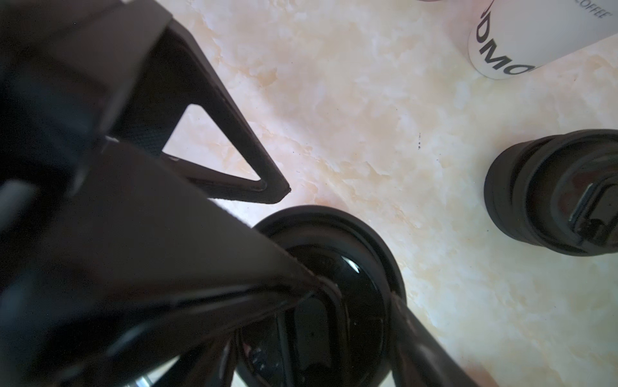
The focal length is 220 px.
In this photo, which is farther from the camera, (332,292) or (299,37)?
(299,37)

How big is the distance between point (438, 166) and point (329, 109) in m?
0.12

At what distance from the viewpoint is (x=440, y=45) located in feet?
0.69

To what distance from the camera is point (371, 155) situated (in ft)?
0.69

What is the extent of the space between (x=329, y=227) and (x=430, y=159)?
0.16 m

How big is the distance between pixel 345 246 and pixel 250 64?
0.655 feet

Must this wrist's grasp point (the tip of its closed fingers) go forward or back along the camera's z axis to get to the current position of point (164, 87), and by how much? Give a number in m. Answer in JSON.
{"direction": "back", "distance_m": 0.017}

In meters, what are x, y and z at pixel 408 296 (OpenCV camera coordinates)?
(0.093, 0.101, 0.209)

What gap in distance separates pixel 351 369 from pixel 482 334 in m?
0.20

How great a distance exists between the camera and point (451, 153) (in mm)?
208

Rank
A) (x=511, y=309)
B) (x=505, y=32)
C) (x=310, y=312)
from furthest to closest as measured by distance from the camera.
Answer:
(x=511, y=309) > (x=505, y=32) > (x=310, y=312)

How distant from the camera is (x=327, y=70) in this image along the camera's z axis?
0.698ft

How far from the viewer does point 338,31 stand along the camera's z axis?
21.3cm

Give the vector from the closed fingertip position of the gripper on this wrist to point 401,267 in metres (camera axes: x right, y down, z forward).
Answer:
(0.087, 0.024, 0.115)

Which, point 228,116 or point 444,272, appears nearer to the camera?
point 228,116

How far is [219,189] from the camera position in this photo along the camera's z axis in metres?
0.11

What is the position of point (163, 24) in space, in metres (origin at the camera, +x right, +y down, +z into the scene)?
(-0.045, -0.046, 0.066)

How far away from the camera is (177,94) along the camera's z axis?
8.0cm

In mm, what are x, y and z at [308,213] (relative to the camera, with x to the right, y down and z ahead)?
(-2, 13, 99)

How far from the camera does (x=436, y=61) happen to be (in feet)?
0.69

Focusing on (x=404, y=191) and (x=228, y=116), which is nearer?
(x=228, y=116)

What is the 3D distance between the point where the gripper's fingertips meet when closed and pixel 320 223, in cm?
3.4

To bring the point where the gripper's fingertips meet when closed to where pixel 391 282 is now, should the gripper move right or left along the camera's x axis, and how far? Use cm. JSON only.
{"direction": "right", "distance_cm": 3.7}

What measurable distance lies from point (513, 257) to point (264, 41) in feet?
1.02

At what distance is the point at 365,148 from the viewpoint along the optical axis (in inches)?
8.31

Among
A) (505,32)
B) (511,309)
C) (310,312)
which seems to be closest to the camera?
(310,312)

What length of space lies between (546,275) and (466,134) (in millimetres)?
146
